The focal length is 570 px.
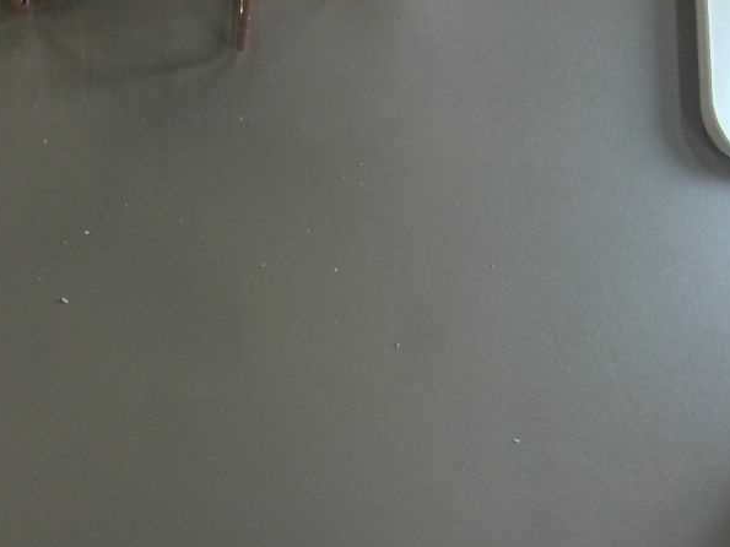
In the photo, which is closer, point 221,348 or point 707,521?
point 221,348

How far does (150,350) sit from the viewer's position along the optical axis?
0.771ft

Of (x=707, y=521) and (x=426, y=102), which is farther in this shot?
(x=707, y=521)

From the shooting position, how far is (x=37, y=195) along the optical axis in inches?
9.00

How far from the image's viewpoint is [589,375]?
297 mm

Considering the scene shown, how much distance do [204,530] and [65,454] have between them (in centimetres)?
6.2

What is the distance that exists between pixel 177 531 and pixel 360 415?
8.8cm

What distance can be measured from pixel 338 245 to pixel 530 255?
0.102m

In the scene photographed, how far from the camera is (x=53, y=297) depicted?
227mm

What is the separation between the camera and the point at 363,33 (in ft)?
0.919

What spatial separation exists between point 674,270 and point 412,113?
17.3 centimetres

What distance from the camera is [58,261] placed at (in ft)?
0.749

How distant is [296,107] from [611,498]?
0.251 metres

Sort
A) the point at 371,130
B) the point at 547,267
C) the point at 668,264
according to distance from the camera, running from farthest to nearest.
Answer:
the point at 668,264 → the point at 547,267 → the point at 371,130

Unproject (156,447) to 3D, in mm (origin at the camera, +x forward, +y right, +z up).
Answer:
(232, -84, -70)

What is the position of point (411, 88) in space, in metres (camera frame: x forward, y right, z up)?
(0.285, 0.023, 0.092)

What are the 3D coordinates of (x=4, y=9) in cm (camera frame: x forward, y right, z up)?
(23.3, -14.9, 10.9)

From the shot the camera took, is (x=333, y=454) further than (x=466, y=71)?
No

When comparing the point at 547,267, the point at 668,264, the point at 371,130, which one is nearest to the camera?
the point at 371,130

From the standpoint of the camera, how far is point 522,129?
301mm

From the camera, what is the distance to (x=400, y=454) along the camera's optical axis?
0.858 ft

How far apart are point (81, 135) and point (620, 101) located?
28.0cm

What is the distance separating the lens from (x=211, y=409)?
240 millimetres
